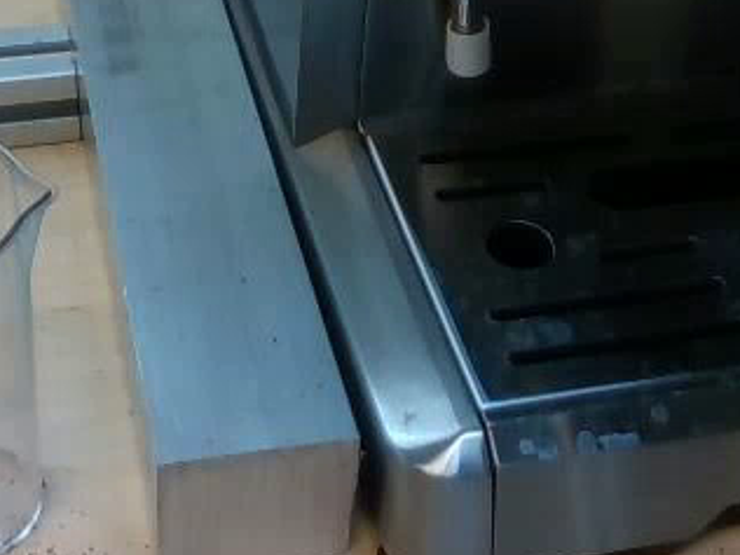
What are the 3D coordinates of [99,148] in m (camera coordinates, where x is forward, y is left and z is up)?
(0.418, 0.080, 0.038)

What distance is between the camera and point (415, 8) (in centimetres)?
40.0

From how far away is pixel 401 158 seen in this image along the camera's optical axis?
41.5cm

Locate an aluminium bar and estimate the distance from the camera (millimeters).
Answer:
(207, 242), 392 millimeters

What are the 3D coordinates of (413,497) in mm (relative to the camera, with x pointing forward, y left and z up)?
(348, -11, -54)

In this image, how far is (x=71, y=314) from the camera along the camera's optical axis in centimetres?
43.0

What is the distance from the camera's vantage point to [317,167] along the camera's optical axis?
1.359ft

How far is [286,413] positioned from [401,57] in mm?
118

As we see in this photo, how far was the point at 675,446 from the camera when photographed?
1.171 feet

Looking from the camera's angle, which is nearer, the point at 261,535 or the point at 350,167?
the point at 261,535

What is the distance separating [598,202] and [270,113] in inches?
4.04

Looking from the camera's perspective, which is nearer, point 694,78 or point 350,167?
point 350,167

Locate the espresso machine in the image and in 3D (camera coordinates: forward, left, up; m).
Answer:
(654, 174), at (0.419, -0.083, 0.030)

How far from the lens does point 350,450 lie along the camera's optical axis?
0.350 meters

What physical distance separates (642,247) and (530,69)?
0.217ft

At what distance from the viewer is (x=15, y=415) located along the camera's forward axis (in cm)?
33.9

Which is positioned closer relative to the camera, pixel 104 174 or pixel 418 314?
pixel 418 314

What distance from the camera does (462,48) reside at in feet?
1.323
